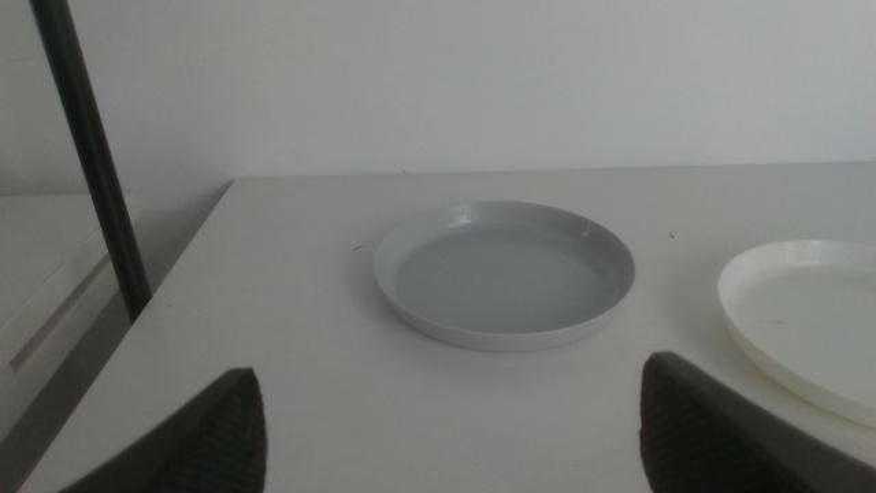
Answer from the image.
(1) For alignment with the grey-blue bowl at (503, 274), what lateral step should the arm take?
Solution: Just about 5 cm right.
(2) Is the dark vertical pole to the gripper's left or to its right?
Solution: Going by the photo, left.
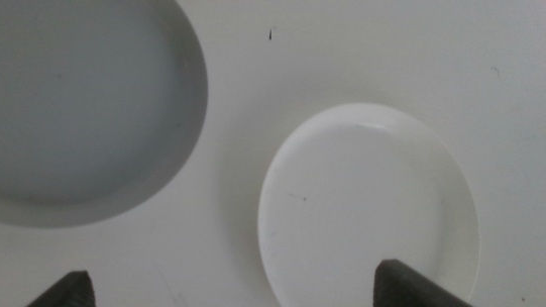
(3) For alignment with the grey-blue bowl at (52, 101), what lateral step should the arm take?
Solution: Just about 11 cm left.
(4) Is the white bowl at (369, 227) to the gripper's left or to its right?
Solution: Going by the photo, right.
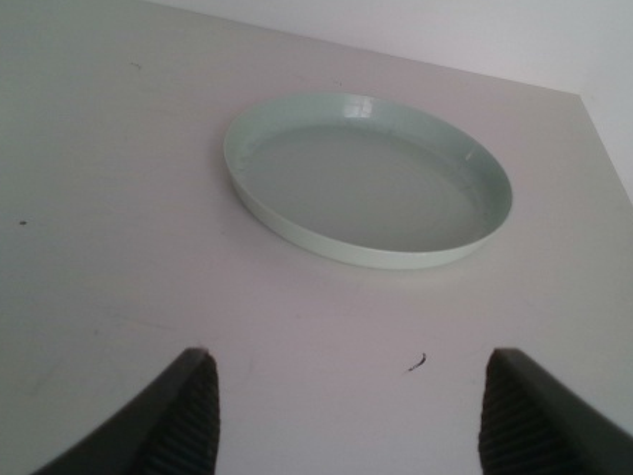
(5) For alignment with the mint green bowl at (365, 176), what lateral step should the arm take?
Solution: Just about 2 cm right.
